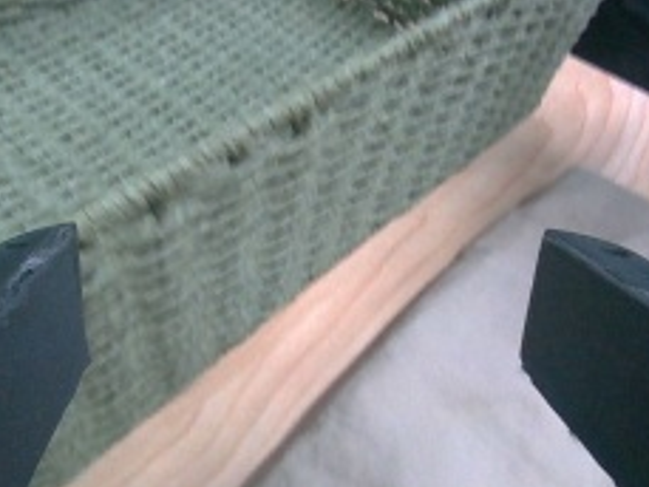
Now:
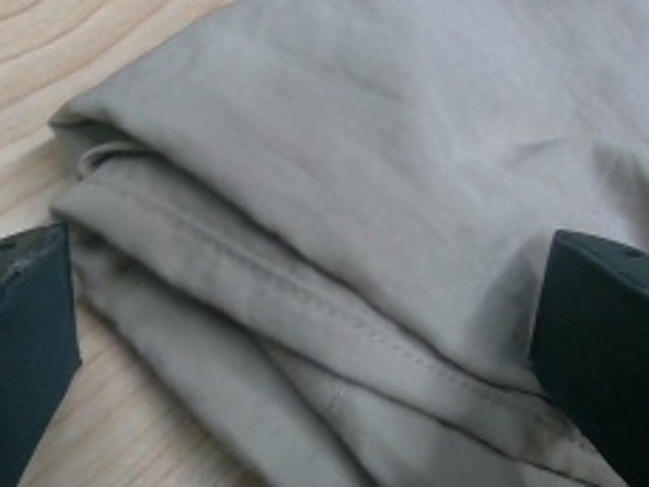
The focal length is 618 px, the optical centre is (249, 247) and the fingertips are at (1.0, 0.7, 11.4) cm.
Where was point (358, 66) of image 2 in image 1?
[375, 481]
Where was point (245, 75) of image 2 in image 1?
out of view
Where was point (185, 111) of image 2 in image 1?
out of view
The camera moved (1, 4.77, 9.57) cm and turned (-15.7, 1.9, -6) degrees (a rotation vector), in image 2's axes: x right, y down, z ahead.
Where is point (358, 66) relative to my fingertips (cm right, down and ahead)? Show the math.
Same point in image 1: (375, 481)
Lens distortion: small
Corrected for the turn = (375, 481) rotated by (15.7, -1.9, 6) degrees = (332, 311)
Disparity in y = 311 - 66 = 245 px
Pixels from centre = 311 - 247 = 64 px
Depth = (focal length * move down - pixels from centre * move ahead) / disparity = (618 * 4.77 - 64 * 9.57) / 245 = (2947.86 - 612.48) / 245 = 2335.38 / 245 = 9.5 cm
Right of the camera = (x - centre x) * depth / focal length = (358 - 249) * 9.5 / 618 = 1.7 cm
Down from the camera = (y - centre y) * depth / focal length = (66 - 247) * 9.5 / 618 = -2.8 cm
Offset = (right, down, depth) - fingertips = (1.7, -2.8, 9.5) - (1.0, 0.7, 11.4) = (0.7, -3.5, -1.9) cm
Would the fingertips close on that exact spot? no
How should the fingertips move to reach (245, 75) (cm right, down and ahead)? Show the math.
Same point in image 1: out of view, so can't triangulate
Estimated depth: about 10.1 cm
Right of the camera = (x - centre x) * depth / focal length = (245 - 249) * 10.1 / 618 = -0.1 cm
Down from the camera = (y - centre y) * depth / focal length = (75 - 247) * 10.1 / 618 = -2.8 cm
Offset = (right, down, depth) - fingertips = (-0.1, -2.8, 10.1) - (1.0, 0.7, 11.4) = (-1.1, -3.5, -1.3) cm
Would the fingertips close on that exact spot? no
